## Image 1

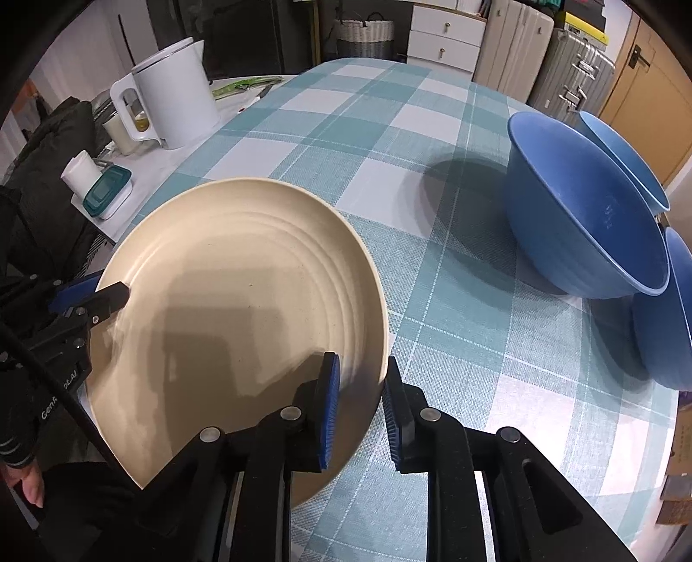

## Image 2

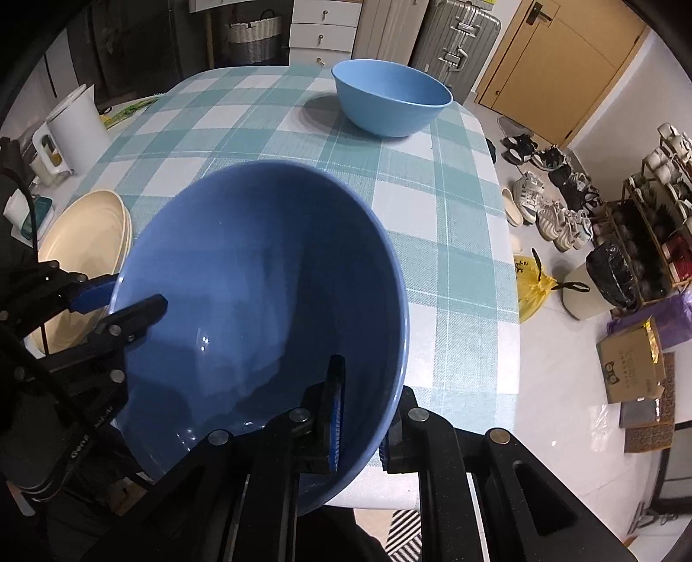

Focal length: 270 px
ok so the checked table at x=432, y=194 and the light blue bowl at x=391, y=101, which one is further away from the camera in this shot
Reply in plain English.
The checked table, by depth.
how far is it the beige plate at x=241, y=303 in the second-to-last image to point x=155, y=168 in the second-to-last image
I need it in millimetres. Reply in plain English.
It's about 461 millimeters.
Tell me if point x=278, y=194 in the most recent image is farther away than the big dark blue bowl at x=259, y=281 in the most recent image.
no
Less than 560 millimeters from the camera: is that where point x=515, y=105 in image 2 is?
no
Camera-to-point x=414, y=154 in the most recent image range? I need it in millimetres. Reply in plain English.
I'd estimate 326 millimeters.
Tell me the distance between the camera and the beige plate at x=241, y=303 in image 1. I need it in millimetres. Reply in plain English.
Close to 151 millimeters.
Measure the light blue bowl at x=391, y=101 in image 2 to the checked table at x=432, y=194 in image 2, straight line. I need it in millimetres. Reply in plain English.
Looks like 126 millimeters.
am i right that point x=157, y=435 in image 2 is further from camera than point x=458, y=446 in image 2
yes
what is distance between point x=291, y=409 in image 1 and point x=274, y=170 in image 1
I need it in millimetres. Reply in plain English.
Just about 210 millimeters.
